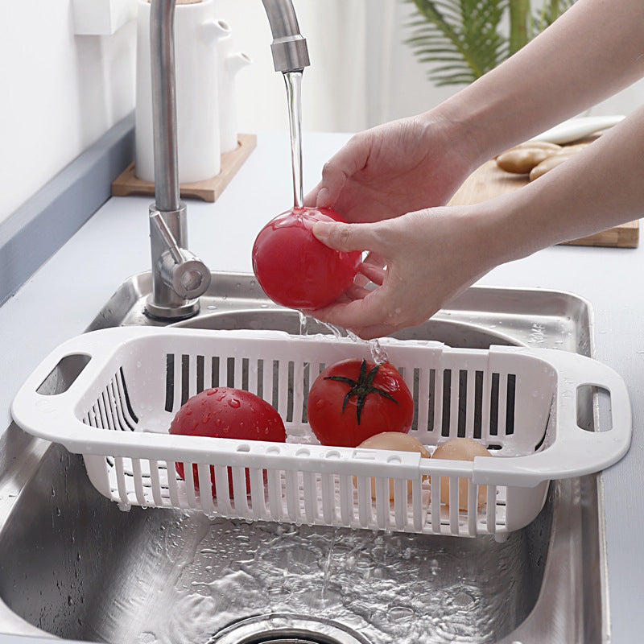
Q: What's the 3D distance the faucet handle lever at (179, 263) to the red tomato in basket at (227, 423)?
A: 17.1 cm.
Q: In this image, is pixel (68, 485) over 70 cm away from the camera? Return a boolean.
A: True
Q: For this image, determine the depth of the red tomato in basket at (227, 423).
A: 94.4 cm.
Q: From where the camera sits, does the ripe tomato with green stem at (358, 402) lie nearer than pixel (189, 305)? Return a boolean.
A: True
